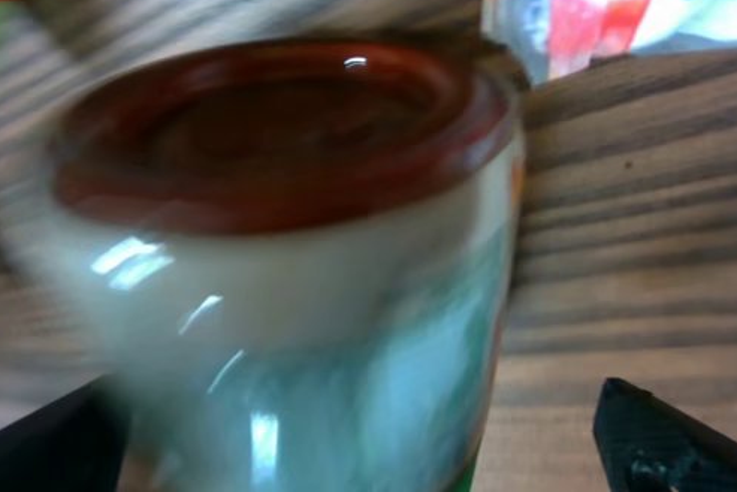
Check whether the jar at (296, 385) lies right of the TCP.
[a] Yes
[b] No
b
